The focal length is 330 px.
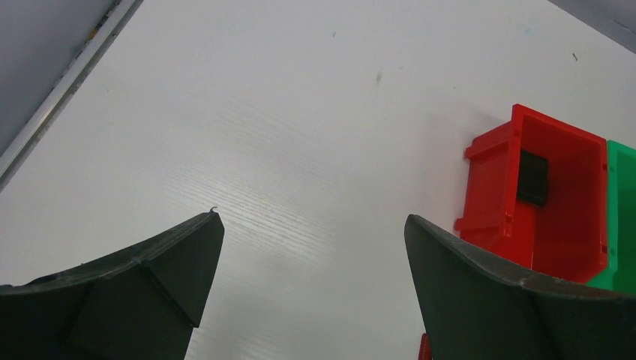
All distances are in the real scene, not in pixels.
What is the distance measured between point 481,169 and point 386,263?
15.2 centimetres

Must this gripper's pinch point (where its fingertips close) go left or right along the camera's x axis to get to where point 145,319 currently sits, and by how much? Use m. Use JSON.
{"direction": "left", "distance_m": 0.043}

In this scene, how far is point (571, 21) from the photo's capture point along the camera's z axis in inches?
19.42

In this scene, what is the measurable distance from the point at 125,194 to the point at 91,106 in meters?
0.09

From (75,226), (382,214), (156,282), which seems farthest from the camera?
(382,214)

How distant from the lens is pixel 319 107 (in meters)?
0.36

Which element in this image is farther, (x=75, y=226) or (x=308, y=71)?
(x=308, y=71)

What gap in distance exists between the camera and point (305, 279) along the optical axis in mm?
319

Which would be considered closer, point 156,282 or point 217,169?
point 156,282

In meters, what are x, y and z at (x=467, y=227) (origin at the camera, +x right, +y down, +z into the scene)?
(0.155, 0.047, 0.347)

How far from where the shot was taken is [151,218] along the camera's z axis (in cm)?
29.9

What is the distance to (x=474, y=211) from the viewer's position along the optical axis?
35.4 centimetres

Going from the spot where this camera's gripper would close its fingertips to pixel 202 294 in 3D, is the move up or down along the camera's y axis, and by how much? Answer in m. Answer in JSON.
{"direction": "down", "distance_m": 0.027}

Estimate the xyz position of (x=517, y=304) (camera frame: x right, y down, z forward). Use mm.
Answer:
(38, 23, 62)

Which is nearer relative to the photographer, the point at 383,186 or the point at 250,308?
the point at 250,308

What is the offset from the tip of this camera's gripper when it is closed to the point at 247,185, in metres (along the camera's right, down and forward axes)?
(-0.070, -0.015, 0.176)

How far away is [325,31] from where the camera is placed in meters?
0.39

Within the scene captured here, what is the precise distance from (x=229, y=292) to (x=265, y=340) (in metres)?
0.06

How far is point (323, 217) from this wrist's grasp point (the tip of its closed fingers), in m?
0.19

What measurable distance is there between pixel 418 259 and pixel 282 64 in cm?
30.0

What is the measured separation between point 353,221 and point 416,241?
0.21 m

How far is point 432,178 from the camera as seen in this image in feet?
1.24

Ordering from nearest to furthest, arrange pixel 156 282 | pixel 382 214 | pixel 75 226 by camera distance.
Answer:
1. pixel 156 282
2. pixel 75 226
3. pixel 382 214

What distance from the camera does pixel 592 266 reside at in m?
0.32

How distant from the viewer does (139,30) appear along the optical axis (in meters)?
0.33

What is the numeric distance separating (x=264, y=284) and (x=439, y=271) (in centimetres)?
23.5

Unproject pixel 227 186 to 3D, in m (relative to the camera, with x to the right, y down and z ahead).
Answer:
(-0.094, 0.003, 0.321)
